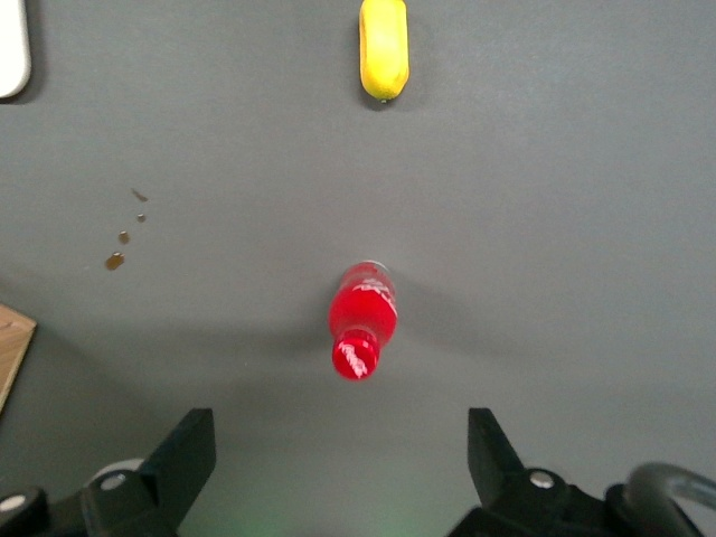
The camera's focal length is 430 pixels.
Who's closer to the camera, the coke bottle at column 361, row 319 or point column 34, row 350? Format: JSON -> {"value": "coke bottle at column 361, row 319"}
What is the Euclidean distance between the coke bottle at column 361, row 319 and point column 25, row 403? Report lengths in cm. Format: JSON -> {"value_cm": 43.0}
How far is point column 436, row 322 from where the picture was taken? Report lengths in cm. Format: JSON -> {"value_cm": 43.9}
For this image, determine the depth of point column 303, row 214. Report lengths in cm. Format: JSON -> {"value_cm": 42.2}
depth of point column 25, row 403
Report lengths in cm. Format: JSON -> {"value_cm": 46.9}
